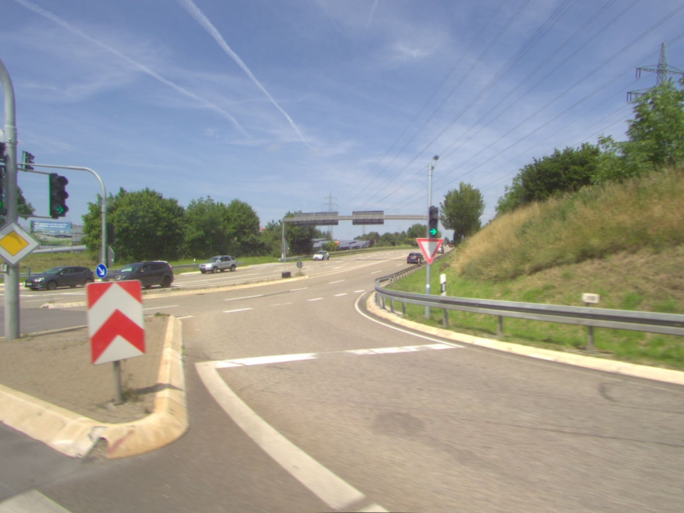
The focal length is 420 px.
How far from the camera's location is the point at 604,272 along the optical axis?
10.9 metres

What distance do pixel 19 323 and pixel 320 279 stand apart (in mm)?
23628

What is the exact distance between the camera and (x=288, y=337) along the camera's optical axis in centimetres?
956

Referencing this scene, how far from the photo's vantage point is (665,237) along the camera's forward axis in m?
10.3

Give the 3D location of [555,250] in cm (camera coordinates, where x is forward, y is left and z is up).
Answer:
(1425, -745, 21)

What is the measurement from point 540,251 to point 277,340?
11.7m

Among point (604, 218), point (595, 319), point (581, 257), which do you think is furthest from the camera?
point (604, 218)

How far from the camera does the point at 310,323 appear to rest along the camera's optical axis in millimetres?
12035

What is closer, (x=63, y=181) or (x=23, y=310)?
(x=63, y=181)

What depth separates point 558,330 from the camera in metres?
9.69

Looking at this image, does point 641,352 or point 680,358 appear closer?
point 680,358

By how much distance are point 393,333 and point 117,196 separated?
57179 millimetres

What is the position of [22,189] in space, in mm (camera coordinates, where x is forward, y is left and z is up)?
(57528, 41796, 8395)

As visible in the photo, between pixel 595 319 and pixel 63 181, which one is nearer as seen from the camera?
pixel 595 319

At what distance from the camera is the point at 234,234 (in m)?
66.0

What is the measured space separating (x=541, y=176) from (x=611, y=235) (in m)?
15.5

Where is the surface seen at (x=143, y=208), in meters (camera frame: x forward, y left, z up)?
(52.75, 24.10, 5.56)

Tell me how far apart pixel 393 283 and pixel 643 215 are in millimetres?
20850

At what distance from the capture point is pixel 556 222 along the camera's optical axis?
18207 millimetres

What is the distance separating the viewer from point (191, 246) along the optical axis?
193 feet

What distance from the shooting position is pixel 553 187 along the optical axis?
25.6 m

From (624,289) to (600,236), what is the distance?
11.3ft

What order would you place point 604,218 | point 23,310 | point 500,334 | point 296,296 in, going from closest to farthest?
point 500,334
point 604,218
point 23,310
point 296,296
